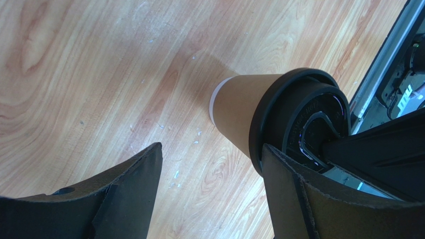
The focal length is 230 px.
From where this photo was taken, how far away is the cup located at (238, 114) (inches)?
The camera is 6.8 inches from the cup located at (238, 114).
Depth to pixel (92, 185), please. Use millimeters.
79 millimeters from the camera.
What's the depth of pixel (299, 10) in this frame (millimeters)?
About 253 millimeters.
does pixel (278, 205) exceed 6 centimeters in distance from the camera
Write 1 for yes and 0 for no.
1
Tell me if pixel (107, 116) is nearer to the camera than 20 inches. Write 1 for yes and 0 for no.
1
